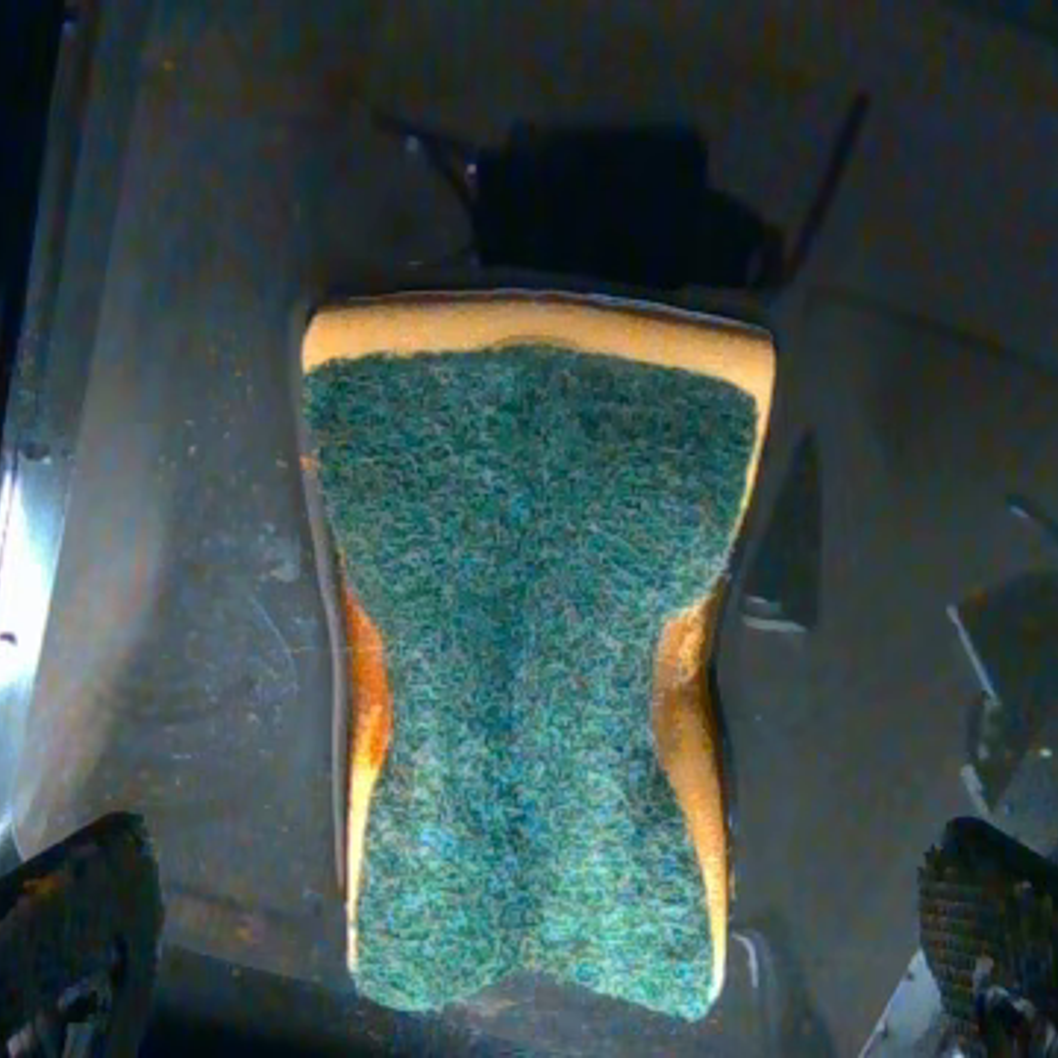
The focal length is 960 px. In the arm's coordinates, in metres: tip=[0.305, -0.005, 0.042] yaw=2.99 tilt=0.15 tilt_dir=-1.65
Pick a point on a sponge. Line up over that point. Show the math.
Sponge: pixel (530, 424)
Where the gripper would land: (554, 740)
Error right in the image ~ -0.003 m
Error up in the image ~ 0.040 m
Image right, in the arm's axes = (cos(yaw), sin(yaw)) = (cos(2.99), sin(2.99)) = (-0.989, 0.151)
Image up, in the arm's axes = (-sin(yaw), cos(yaw)) = (-0.151, -0.989)
Move = error right * image right + error up * image up = -0.003 * (-0.989, 0.151) + 0.040 * (-0.151, -0.989) = (-0.003, -0.040) m
Target = tip + move = (0.305, -0.005) + (-0.003, -0.040) = (0.302, -0.045) m
Distance to move = sqrt((-0.003)**2 + (-0.040)**2) = 0.040 m
Lined up already (within 0.02 m)? 0.040 >= 0.02, so no
